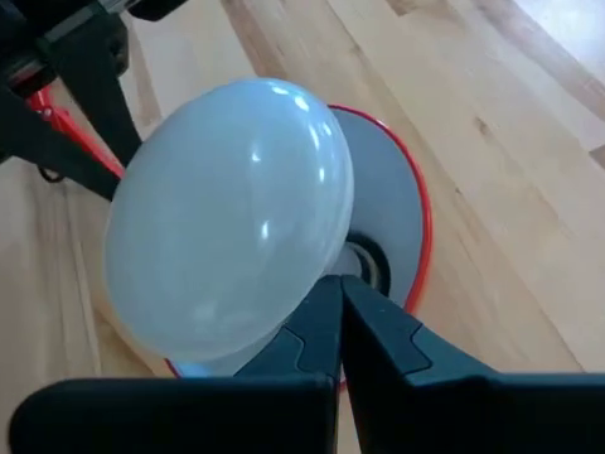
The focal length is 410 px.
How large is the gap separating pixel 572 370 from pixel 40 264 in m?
0.38

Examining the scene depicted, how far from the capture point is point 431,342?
69 millimetres

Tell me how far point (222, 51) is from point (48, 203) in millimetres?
206

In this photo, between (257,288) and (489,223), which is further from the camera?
(489,223)

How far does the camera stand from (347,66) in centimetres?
35.2

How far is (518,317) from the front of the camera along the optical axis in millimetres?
242

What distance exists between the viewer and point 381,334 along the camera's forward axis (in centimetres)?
7.2

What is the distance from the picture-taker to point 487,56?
32.9 cm

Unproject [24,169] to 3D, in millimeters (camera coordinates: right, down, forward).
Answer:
(-249, -52, 372)

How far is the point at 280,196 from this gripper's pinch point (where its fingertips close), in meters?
0.04

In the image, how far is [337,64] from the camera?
0.35 m

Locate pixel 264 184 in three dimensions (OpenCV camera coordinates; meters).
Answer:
(-0.011, -0.012, 0.120)

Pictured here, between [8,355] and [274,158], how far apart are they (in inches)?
11.38

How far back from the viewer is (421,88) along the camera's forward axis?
327mm

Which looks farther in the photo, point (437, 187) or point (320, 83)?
point (320, 83)

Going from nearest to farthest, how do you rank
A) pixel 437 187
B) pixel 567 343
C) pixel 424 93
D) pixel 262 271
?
pixel 262 271 < pixel 567 343 < pixel 437 187 < pixel 424 93

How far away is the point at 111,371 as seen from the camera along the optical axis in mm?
277

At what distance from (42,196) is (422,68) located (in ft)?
1.11

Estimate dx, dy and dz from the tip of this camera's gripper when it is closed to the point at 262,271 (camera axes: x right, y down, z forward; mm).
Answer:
(-25, -6, 7)

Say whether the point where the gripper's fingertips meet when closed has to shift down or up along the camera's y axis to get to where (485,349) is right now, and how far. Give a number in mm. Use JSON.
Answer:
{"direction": "down", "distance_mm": 54}

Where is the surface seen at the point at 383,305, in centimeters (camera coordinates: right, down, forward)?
(1.7, 1.6, 8.5)

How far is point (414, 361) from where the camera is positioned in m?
0.06

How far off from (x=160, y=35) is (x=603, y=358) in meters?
0.46

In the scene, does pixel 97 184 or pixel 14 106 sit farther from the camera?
pixel 97 184

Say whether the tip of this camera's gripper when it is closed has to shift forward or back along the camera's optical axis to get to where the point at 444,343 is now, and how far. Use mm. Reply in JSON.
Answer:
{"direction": "back", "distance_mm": 40}

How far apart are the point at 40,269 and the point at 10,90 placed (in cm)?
22.1

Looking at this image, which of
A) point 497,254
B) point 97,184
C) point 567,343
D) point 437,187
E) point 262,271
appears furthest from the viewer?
point 437,187
